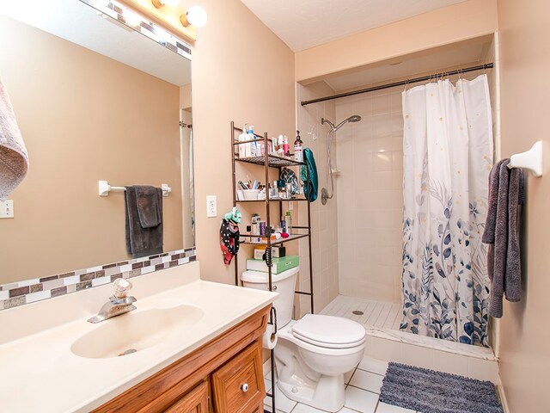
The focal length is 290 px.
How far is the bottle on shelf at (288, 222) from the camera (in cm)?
220.5
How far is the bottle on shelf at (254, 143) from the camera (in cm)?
173.0
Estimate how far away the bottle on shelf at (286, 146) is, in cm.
192.0
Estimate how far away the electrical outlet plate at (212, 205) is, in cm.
159.9
